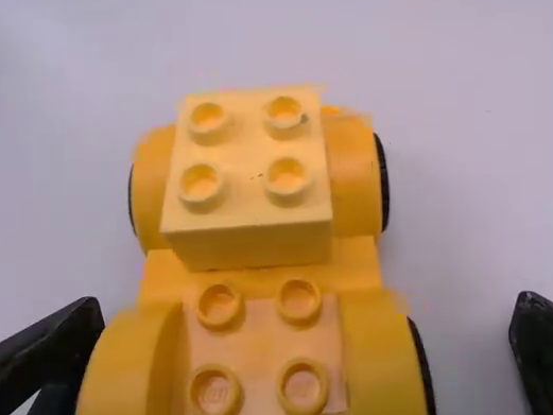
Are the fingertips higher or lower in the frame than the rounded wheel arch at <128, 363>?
higher
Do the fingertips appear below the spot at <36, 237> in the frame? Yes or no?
yes
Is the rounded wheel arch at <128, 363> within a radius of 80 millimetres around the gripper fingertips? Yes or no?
yes
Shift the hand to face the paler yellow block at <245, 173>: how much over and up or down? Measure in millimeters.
left: 13, then up: 36
